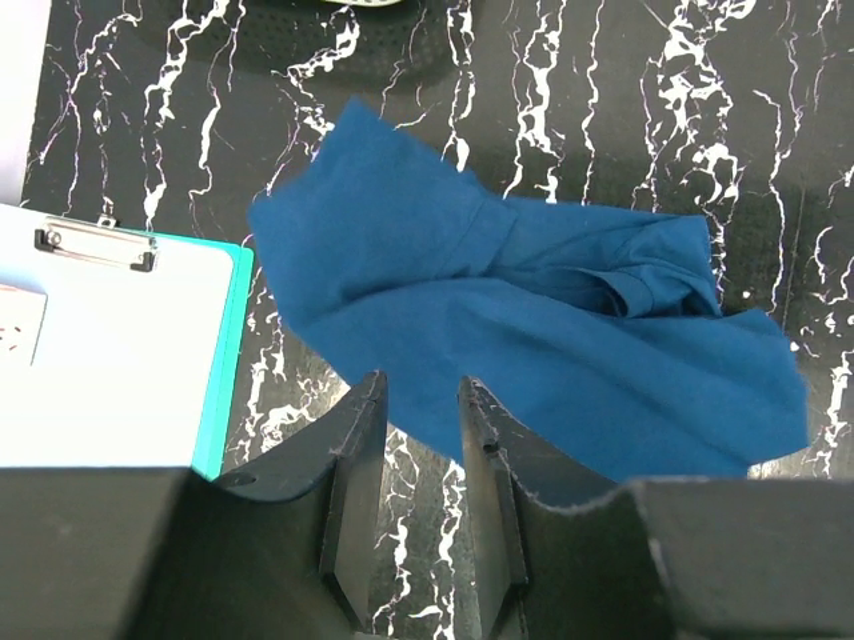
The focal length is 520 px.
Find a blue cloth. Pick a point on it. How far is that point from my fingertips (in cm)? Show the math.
Where the fingertips would meet: at (422, 392), depth ≈ 14.9 cm
Blue cloth: at (431, 280), depth ≈ 37.4 cm
Ahead = object depth - fingertip depth = 37.4 - 14.9 = 22.5 cm
Right of the fingertips ≈ 0.4 cm
Down from the fingertips ≈ -5.1 cm
Distance = √(ahead² + right² + down²) = √(22.5² + 0.4² + (-5.1)²) = 23.1 cm
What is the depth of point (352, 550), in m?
0.088
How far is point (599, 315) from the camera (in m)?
0.363
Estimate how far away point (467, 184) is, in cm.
37.8
